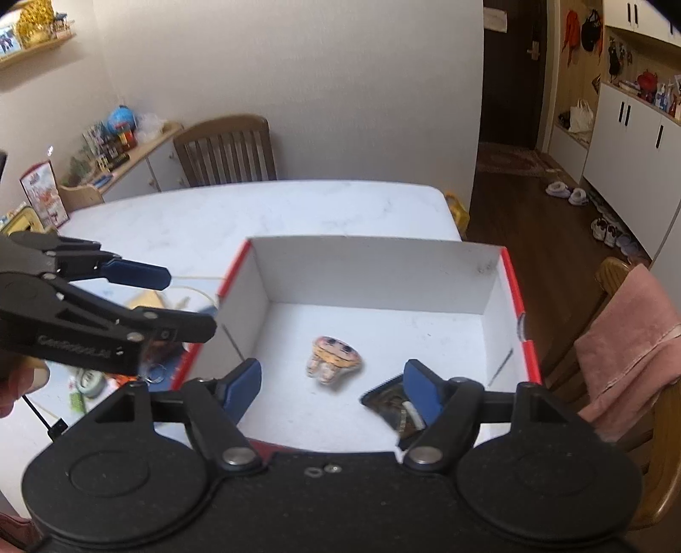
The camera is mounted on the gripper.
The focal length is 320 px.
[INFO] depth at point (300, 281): 38 cm
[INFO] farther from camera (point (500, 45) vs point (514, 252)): point (500, 45)
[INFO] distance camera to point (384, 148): 122 cm
